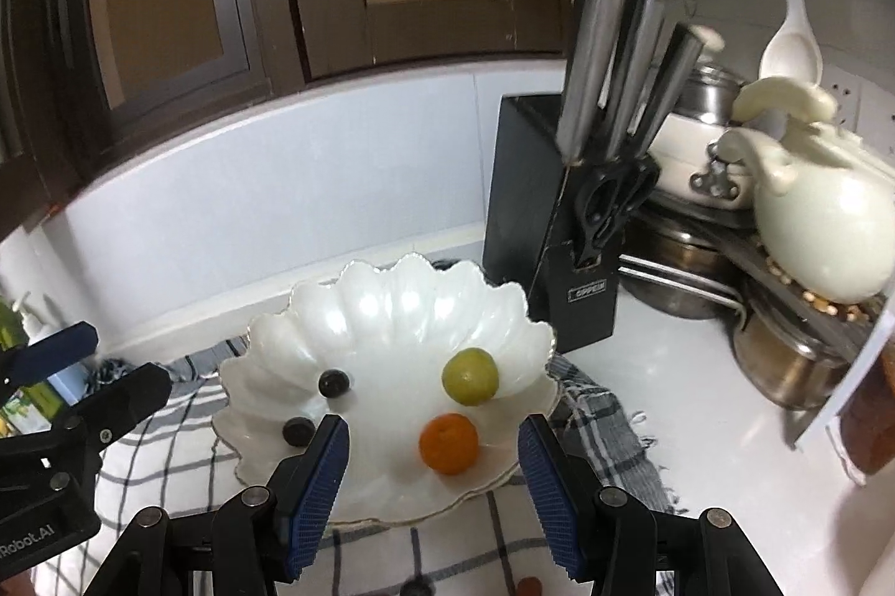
### How wide does the green grape at (469, 376) measure (cm)? Roughly is fine. Answer in a sentence.
To fit around the green grape at (469, 376), the fingers should spread 5 cm.

### Camera-wise, the checked cloth or the green grape at (469, 376), which is closer? Answer in a sentence.
When the checked cloth and the green grape at (469, 376) are compared by distance to the camera, the closer is the checked cloth.

### Which is the more distant of the small orange and the dark grape at (415, 593)? Answer in a sentence.
Between the small orange and the dark grape at (415, 593), the one lying at greater depth is the small orange.

### Can you estimate how far the dark grape at (415, 593) is from the green grape at (469, 376) (cm)? Roughly is fine. Answer in a sentence.
The dark grape at (415, 593) lies at a distance from the green grape at (469, 376) of about 17 cm.

### Judging from the image, how far is the white shell-shaped dish at (390, 320) from the black knife block at (558, 227) (cm)? Roughly is fine. Reply in plain English.
Straight-line distance, the white shell-shaped dish to the black knife block: 20 cm.

